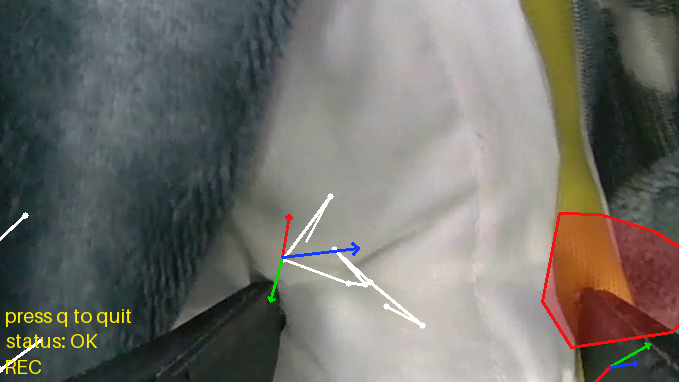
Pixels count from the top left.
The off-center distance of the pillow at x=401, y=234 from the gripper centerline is 5 millimeters left.
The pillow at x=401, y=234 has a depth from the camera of 134 millimeters.
